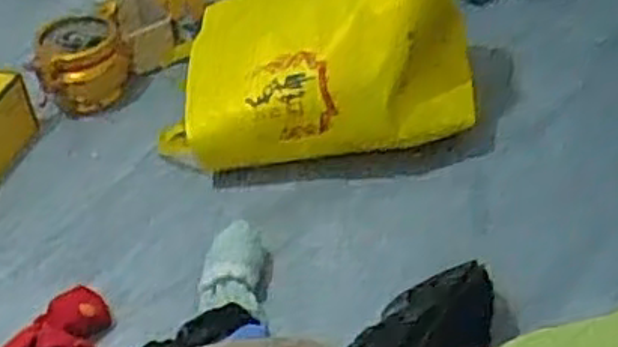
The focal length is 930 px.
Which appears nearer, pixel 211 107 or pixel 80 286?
pixel 80 286

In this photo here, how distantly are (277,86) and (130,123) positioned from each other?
28.5cm

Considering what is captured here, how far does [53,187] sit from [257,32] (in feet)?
1.21

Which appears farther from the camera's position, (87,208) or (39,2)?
(39,2)

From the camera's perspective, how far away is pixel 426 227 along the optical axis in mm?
1205

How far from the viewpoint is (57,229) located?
1.21 meters

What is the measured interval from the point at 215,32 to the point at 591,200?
1.757 ft

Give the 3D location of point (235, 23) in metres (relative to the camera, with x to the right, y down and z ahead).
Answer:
(-0.096, -0.195, 1.201)

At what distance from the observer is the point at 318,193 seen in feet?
4.02

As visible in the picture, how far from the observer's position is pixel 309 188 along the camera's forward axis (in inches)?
48.30

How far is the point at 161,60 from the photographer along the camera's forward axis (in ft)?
4.66

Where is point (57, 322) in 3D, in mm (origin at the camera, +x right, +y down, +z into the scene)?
(-287, 170, 1043)

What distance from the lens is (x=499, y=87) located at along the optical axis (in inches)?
53.57

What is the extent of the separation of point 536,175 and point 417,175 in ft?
0.52

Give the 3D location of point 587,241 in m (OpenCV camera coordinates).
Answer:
(0.349, 0.085, 1.186)

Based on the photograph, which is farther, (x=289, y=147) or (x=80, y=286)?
(x=289, y=147)

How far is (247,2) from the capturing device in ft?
4.05

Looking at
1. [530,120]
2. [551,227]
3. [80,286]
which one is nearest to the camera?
[80,286]

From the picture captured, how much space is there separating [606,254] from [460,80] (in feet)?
0.94

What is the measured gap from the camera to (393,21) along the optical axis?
1.15 m

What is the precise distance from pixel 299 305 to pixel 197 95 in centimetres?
32.4

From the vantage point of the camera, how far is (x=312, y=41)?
3.859 feet

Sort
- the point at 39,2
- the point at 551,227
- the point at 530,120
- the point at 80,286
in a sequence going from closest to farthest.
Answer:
the point at 80,286
the point at 551,227
the point at 530,120
the point at 39,2
